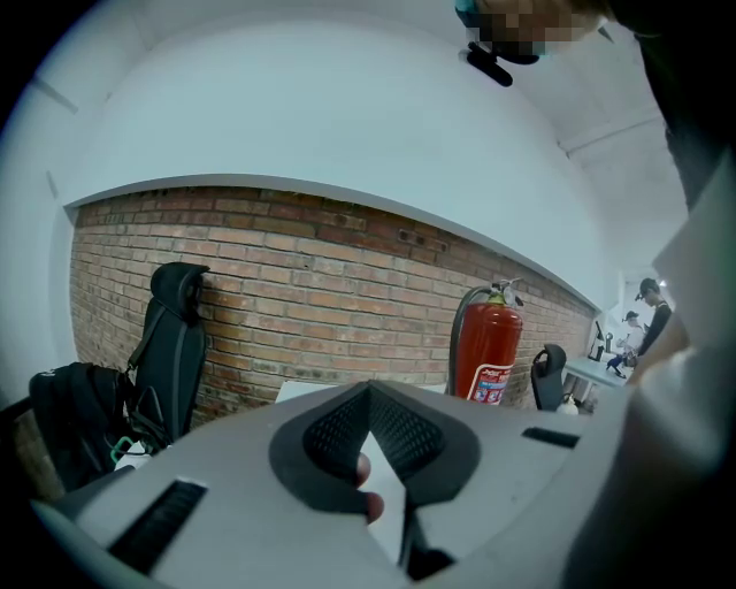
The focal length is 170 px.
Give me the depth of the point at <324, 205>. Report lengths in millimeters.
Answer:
587 millimeters or so.
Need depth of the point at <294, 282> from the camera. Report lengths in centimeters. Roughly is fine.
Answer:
I'd estimate 59 centimeters.
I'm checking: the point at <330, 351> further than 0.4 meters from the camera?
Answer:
yes
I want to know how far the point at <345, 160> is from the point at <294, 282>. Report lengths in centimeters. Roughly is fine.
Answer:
Roughly 43 centimeters in a straight line.
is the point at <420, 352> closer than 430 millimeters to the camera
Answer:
no
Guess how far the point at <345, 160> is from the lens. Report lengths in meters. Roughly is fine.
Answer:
The depth is 0.44 meters.
